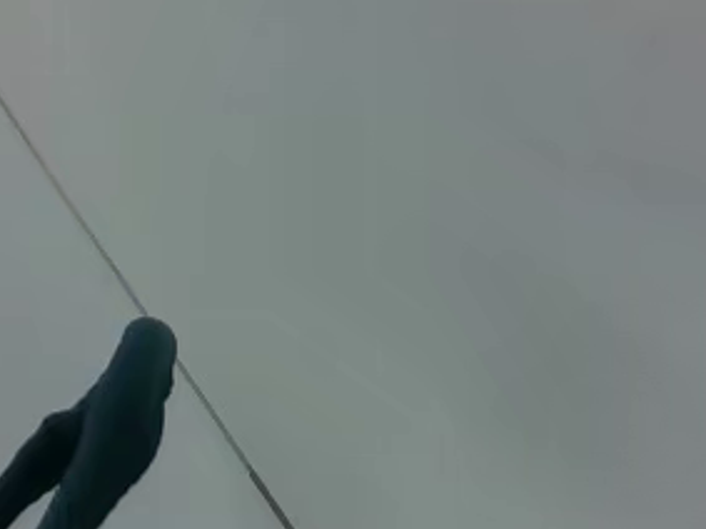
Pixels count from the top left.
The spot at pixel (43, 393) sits 848 millimetres from the camera.
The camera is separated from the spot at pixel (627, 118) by 541 millimetres.
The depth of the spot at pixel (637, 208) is 555 millimetres.
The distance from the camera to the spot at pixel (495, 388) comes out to 635 millimetres.
